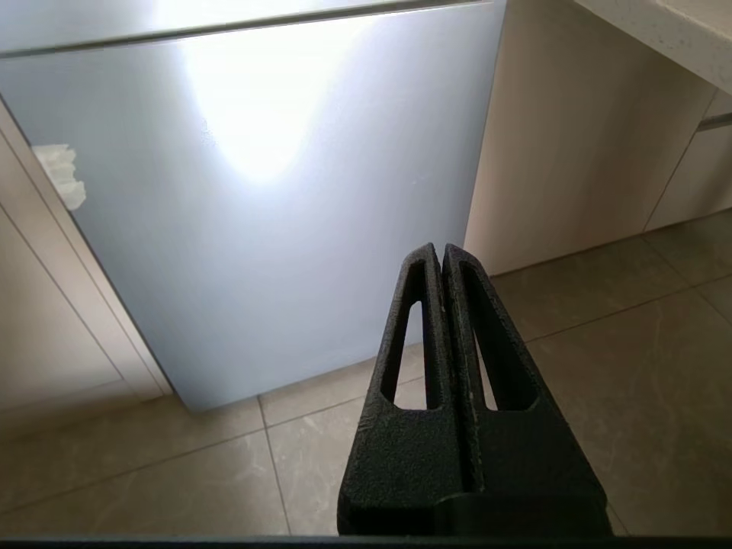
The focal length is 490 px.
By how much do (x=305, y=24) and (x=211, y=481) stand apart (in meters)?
0.871

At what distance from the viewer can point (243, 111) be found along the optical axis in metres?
0.660

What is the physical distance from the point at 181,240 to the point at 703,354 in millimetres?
1267

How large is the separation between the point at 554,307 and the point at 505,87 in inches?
26.74

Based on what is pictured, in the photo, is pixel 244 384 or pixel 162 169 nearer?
pixel 162 169

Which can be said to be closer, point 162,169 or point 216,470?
point 162,169

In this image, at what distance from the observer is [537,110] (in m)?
0.922

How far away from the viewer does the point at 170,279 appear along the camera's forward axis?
81.5 cm

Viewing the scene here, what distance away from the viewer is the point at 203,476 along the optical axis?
3.413 feet

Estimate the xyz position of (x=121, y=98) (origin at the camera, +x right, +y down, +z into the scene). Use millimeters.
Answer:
(-285, -206, 602)

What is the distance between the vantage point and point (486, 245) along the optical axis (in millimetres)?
1166

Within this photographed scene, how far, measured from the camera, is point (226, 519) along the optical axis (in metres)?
0.983

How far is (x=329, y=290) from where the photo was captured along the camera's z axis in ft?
3.159

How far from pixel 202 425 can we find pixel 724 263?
150.7 cm

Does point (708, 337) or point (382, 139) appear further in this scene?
point (708, 337)

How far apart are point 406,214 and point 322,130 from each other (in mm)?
239

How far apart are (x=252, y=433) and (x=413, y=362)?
1.274 feet

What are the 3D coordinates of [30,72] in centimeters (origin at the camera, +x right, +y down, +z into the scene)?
(-35.6, -21.5, 55.6)

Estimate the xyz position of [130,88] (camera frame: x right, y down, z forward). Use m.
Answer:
(-0.273, -0.216, 0.596)

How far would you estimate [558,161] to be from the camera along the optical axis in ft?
3.419

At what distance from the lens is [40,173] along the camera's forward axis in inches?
28.49
